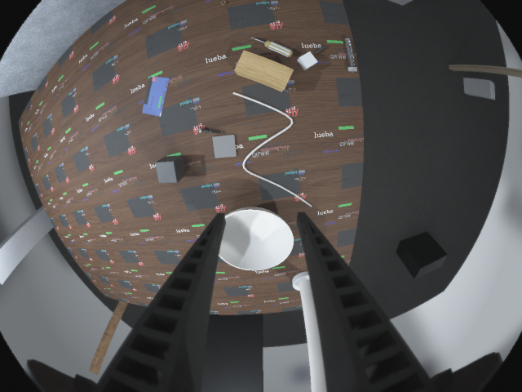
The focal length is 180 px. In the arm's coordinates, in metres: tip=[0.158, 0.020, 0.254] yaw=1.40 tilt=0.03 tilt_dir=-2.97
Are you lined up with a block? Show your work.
Block: pixel (263, 70)
Going straight down, the gripper lands at: (261, 140)
Offset right in the image ≈ 0.005 m
Offset up in the image ≈ 0.136 m
Image right, in the arm's axes = (cos(yaw), sin(yaw)) = (cos(1.40), sin(1.40)) = (0.170, 0.985)
Image up, in the arm's axes = (-sin(yaw), cos(yaw)) = (-0.985, 0.170)
Move = offset right × image right + offset up × image up = 0.005 × (0.170, 0.985) + 0.136 × (-0.985, 0.170) = (-0.133, 0.028) m
New position = tip + move = (0.158, 0.020) + (-0.133, 0.028) = (0.025, 0.048) m
Length of the move = √((-0.133)² + 0.028²) = 0.136 m
Lined up (within 0.02 m)? 0.136 ≥ 0.02, so no
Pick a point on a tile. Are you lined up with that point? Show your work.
Tile: pixel (224, 146)
Going straight down, the gripper lands at: (261, 140)
Offset right in the image ≈ -0.076 m
Offset up in the image ≈ -0.009 m
Image right, in the arm's axes = (cos(yaw), sin(yaw)) = (cos(1.40), sin(1.40)) = (0.170, 0.985)
Image up, in the arm's axes = (-sin(yaw), cos(yaw)) = (-0.985, 0.170)
Move = offset right × image right + offset up × image up = -0.076 × (0.170, 0.985) + (-0.009) × (-0.985, 0.170) = (-0.004, -0.076) m
New position = tip + move = (0.158, 0.020) + (-0.004, -0.076) = (0.154, -0.056) m
Length of the move = √((-0.004)² + (-0.076)²) = 0.076 m
Lined up (within 0.02 m)? 0.076 ≥ 0.02, so no
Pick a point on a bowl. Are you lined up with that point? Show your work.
Bowl: pixel (255, 239)
Going straight down, the gripper lands at: (261, 140)
Offset right in the image ≈ -0.016 m
Offset up in the image ≈ -0.251 m
Image right, in the arm's axes = (cos(yaw), sin(yaw)) = (cos(1.40), sin(1.40)) = (0.170, 0.985)
Image up, in the arm's axes = (-sin(yaw), cos(yaw)) = (-0.985, 0.170)
Move = offset right × image right + offset up × image up = -0.016 × (0.170, 0.985) + (-0.251) × (-0.985, 0.170) = (0.245, -0.058) m
New position = tip + move = (0.158, 0.020) + (0.245, -0.058) = (0.403, -0.038) m
Length of the move = √(0.245² + (-0.058)²) = 0.252 m
Lined up (within 0.02 m)? 0.252 ≥ 0.02, so no
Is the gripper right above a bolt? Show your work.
Bolt: pixel (208, 131)
Going straight down, the gripper lands at: (261, 140)
Offset right in the image ≈ -0.107 m
Offset up in the image ≈ 0.026 m
Image right, in the arm's axes = (cos(yaw), sin(yaw)) = (cos(1.40), sin(1.40)) = (0.170, 0.985)
Image up, in the arm's axes = (-sin(yaw), cos(yaw)) = (-0.985, 0.170)
Move = offset right × image right + offset up × image up = -0.107 × (0.170, 0.985) + 0.026 × (-0.985, 0.170) = (-0.044, -0.101) m
New position = tip + move = (0.158, 0.020) + (-0.044, -0.101) = (0.114, -0.081) m
Length of the move = √((-0.044)² + (-0.101)²) = 0.110 m
Lined up (within 0.02 m)? 0.110 ≥ 0.02, so no
